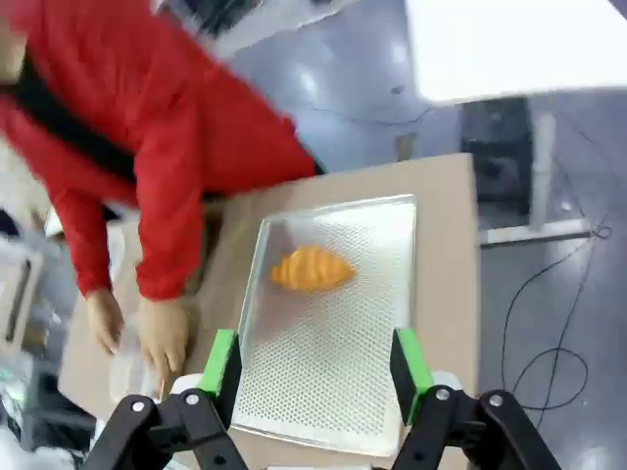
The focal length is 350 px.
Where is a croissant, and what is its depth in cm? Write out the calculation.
Location: (312, 268)
Opposite edges: (313, 246), (313, 289)
Apparent span = 289 - 246 = 43 px
True span ≈ 7.1 cm
Distance = focal length × true span / apparent span = 350 × 7.1 / 43 = 57.8 cm
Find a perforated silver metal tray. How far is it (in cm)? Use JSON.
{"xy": [316, 387], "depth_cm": 51.5}
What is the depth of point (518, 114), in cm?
106.4
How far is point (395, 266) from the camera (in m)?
0.543
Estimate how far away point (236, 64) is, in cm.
319.5
